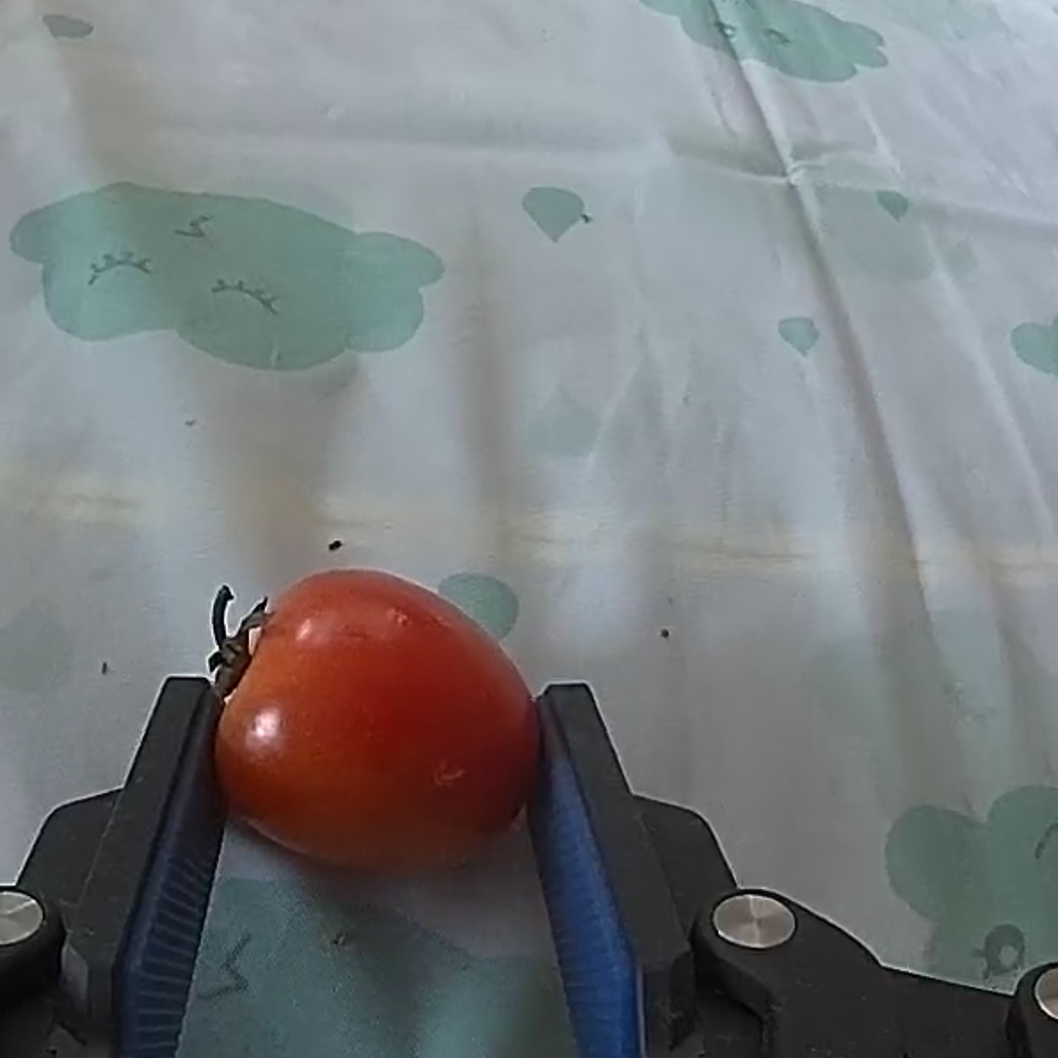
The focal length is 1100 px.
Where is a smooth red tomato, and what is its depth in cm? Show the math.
Location: (370, 728)
Endpoints: (341, 864), (425, 589)
Span in the image = √((425 - 341)² + (864 - 589)²) = 288 px
Actual span ≈ 3.0 cm
Depth = focal length × actual span / span in the image = 1100 × 3.0 / 288 = 11.5 cm
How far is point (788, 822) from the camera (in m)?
0.125
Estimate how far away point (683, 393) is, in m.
0.171
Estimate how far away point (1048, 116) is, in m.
0.245
